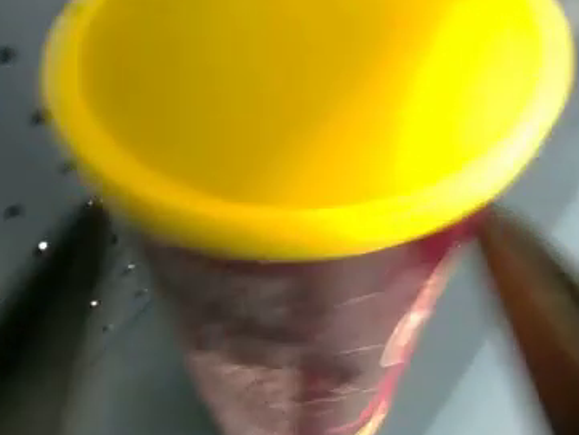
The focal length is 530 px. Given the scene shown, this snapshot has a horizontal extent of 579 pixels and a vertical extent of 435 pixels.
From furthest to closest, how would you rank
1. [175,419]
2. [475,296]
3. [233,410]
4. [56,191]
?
[475,296]
[175,419]
[56,191]
[233,410]

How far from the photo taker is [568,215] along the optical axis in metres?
0.31

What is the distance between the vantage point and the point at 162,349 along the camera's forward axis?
0.27 metres

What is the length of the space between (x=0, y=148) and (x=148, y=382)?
0.450ft

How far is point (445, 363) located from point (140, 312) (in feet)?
0.51

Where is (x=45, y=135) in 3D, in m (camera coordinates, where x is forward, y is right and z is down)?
(0.184, -0.087, -0.029)

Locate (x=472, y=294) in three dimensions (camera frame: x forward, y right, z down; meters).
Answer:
(0.282, 0.095, 0.040)

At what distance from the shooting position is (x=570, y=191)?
0.32 meters

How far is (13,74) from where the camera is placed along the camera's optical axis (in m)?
0.17

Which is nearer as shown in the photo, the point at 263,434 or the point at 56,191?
the point at 263,434

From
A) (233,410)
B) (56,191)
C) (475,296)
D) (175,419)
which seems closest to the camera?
(233,410)

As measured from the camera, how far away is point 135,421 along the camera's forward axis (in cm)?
24.5

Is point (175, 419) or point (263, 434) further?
point (175, 419)

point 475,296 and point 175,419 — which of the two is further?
point 475,296

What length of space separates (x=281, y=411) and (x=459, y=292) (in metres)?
0.18

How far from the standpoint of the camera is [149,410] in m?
0.25

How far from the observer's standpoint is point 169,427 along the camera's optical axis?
243mm

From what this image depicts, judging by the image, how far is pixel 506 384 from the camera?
9.93 inches

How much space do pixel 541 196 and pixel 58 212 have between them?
26.3 cm

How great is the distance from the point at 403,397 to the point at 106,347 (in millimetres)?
150

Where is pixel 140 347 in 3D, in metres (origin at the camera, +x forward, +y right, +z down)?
(0.266, -0.077, 0.067)

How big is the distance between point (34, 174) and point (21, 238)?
2.6 cm

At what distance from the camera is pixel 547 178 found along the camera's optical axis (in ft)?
1.07
